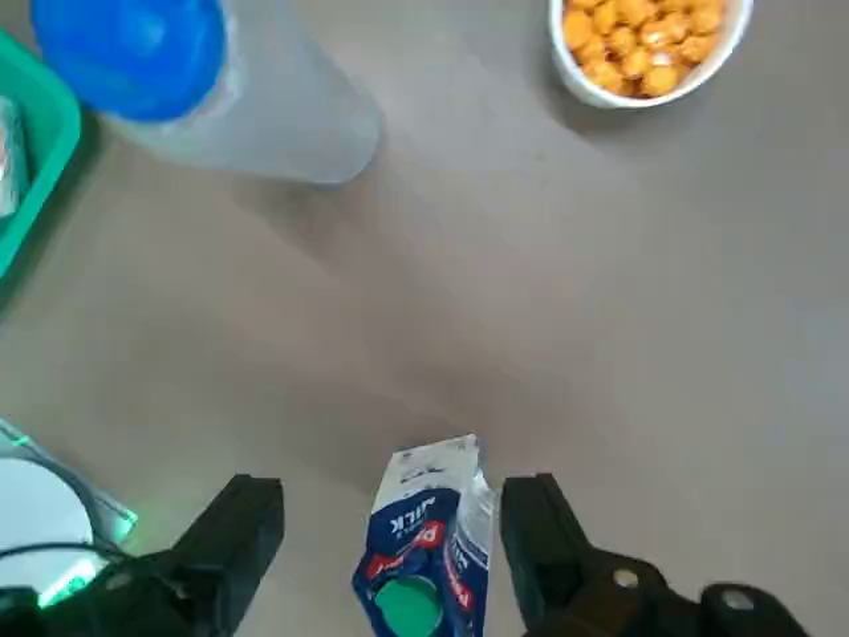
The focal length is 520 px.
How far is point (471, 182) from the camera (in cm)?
40.4
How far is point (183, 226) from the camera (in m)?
0.436
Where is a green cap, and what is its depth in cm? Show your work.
Position in the image: (407, 600)
Opposite edges: (384, 615), (438, 600)
Apparent span = sqrt((438 - 384)**2 + (615 - 600)**2) = 56 px
Actual span ~ 3.1 cm
Depth = focal length * actual span / apparent span = 520 * 3.1 / 56 = 28.8 cm
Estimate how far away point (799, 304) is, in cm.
40.0
